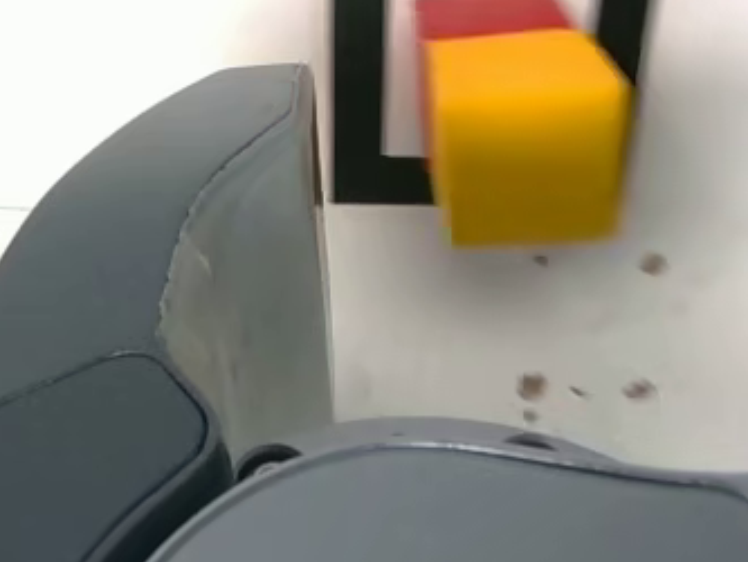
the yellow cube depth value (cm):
19.2
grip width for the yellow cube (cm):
4.2
